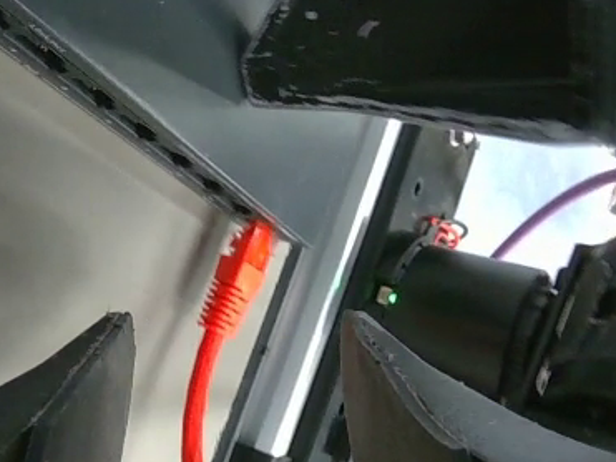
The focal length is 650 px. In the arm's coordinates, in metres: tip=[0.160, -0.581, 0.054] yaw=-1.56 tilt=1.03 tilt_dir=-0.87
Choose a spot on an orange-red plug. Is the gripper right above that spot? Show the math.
Orange-red plug: at (243, 266)
Going straight down, the gripper lands at: (133, 294)
Offset right in the image: about 0.029 m
Offset up in the image: about 0.003 m
Image right, in the arm's axes = (cos(yaw), sin(yaw)) = (cos(-1.56), sin(-1.56)) = (0.011, -1.000)
Image up, in the arm's axes = (-sin(yaw), cos(yaw)) = (1.000, 0.011)
Move = offset right * image right + offset up * image up = 0.029 * (0.011, -1.000) + 0.003 * (1.000, 0.011) = (0.003, -0.029) m
New position = tip + move = (0.160, -0.581) + (0.003, -0.029) = (0.163, -0.610) m
Distance to move = sqrt(0.003^2 + (-0.029)^2) = 0.029 m
Lined up (within 0.02 m)? 0.029 >= 0.02, so no
